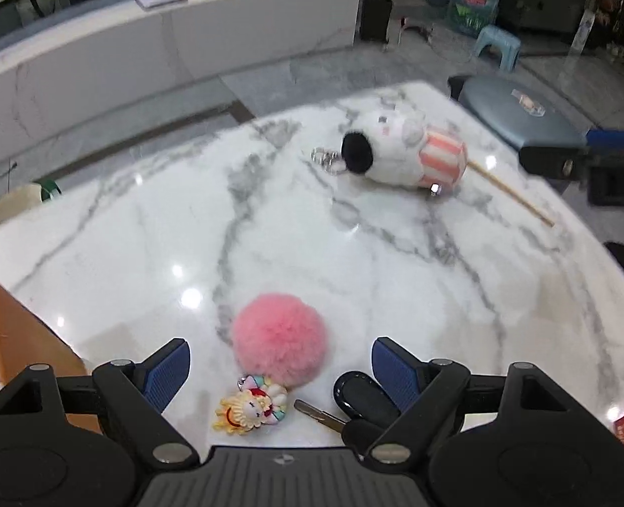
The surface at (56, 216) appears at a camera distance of 30.4 centimeters.
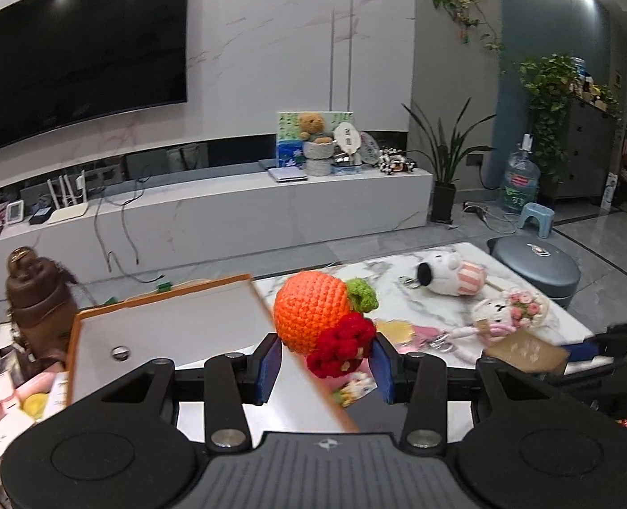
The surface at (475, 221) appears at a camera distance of 190.0 centimeters.
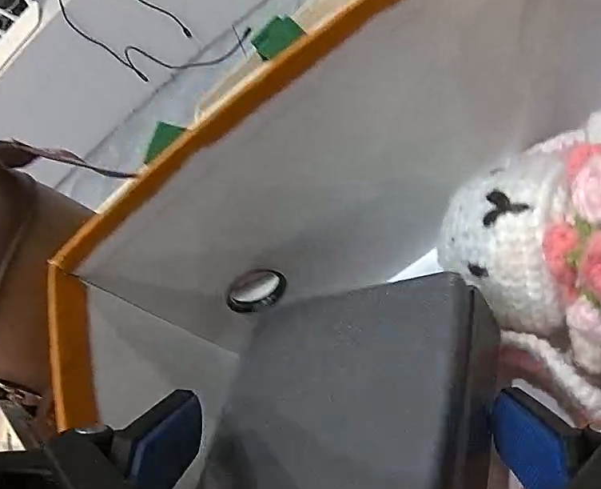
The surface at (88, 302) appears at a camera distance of 17.8 centimeters.
